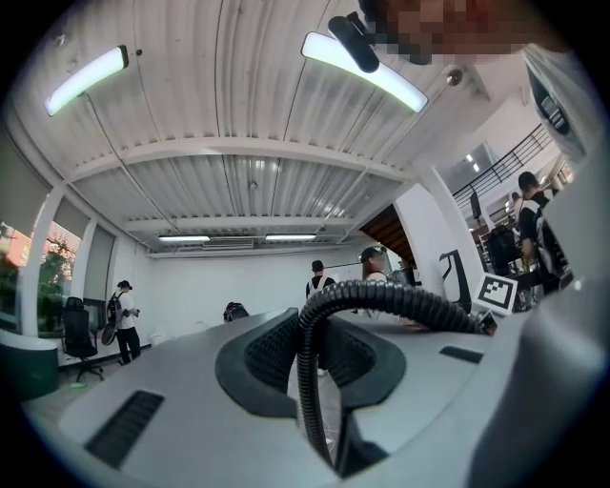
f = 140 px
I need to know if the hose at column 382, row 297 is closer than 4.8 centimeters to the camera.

No

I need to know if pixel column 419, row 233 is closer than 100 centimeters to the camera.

No

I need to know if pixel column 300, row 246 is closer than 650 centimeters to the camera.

Yes

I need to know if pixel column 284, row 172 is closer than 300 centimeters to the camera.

Yes

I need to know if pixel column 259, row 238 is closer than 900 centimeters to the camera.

Yes

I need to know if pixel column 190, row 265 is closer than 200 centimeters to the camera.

No

